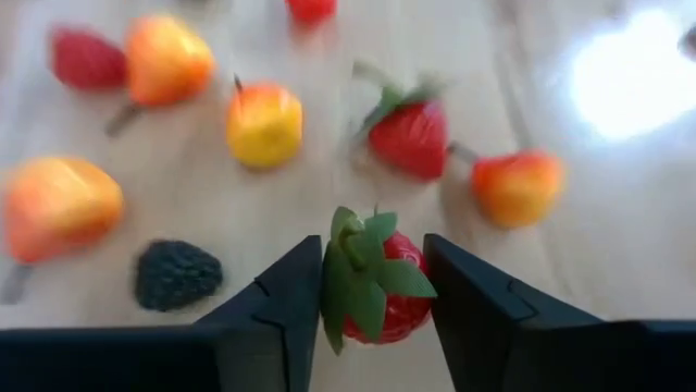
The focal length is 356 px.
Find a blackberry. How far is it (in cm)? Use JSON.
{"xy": [179, 275], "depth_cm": 11.0}
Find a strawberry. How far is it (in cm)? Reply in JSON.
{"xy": [378, 285], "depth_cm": 8.3}
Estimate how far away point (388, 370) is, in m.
0.123
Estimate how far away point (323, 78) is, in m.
0.163
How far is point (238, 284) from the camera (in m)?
0.127
